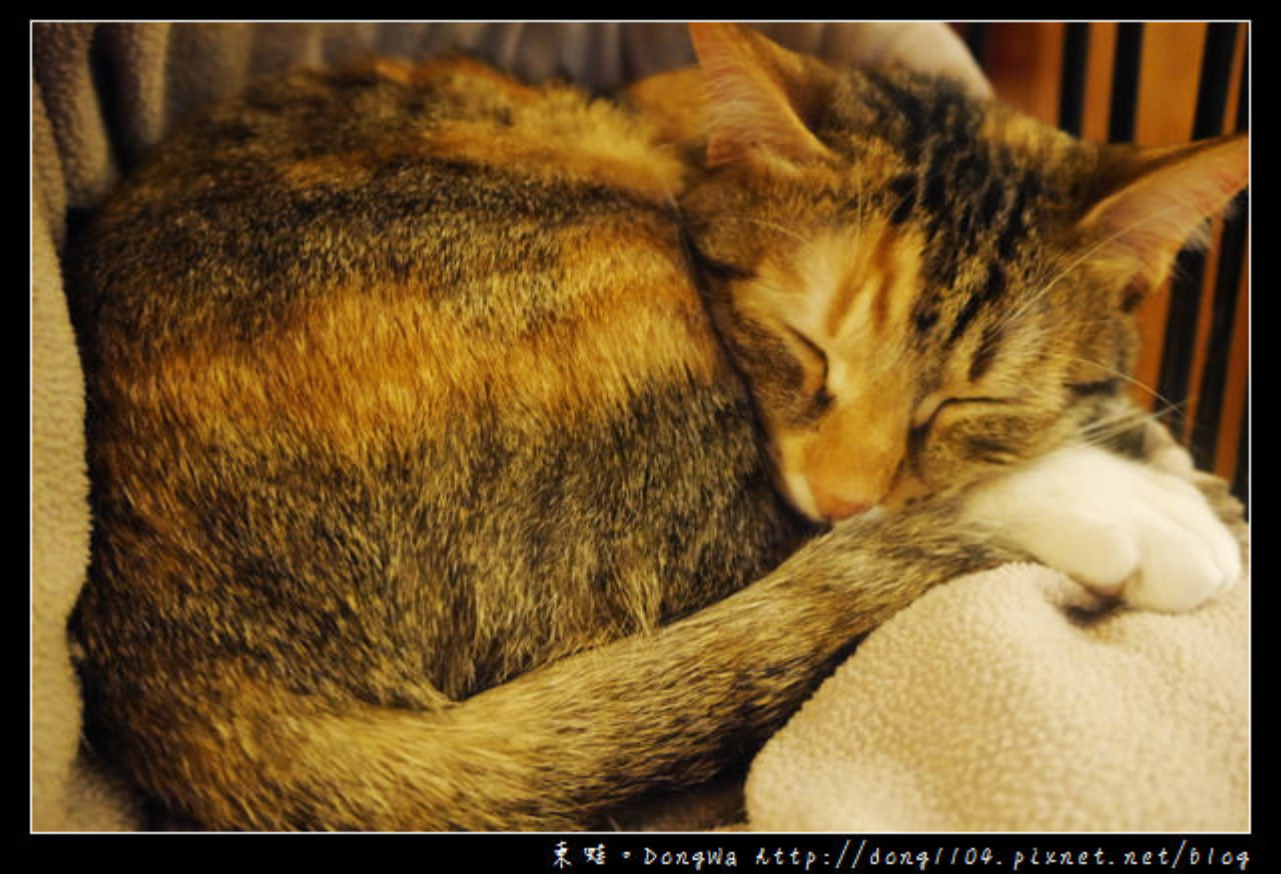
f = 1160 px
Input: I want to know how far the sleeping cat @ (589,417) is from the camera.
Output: 282 mm
